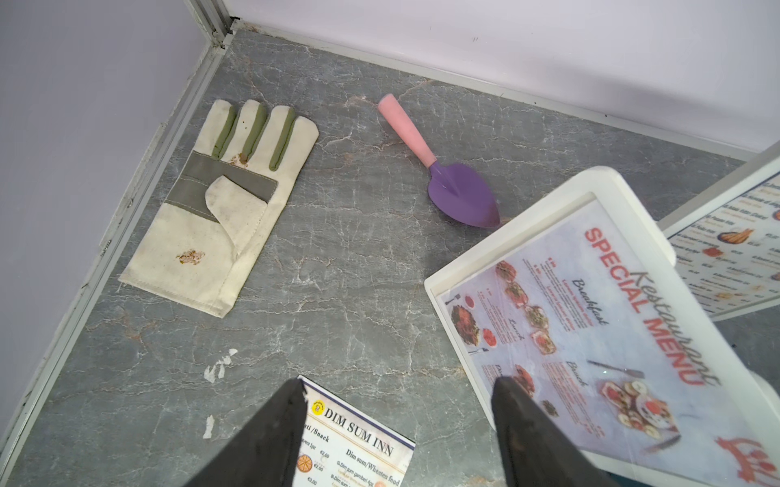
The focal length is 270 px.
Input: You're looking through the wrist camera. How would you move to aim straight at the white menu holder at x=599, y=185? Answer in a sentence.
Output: The end effector points straight at the white menu holder at x=599, y=185 after shifting 12.0 cm right and 4.3 cm up.
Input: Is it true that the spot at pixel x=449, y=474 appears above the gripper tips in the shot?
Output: No.
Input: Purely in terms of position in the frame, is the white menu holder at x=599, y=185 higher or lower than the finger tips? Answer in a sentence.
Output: In the frame, the white menu holder at x=599, y=185 appears higher than the finger tips.
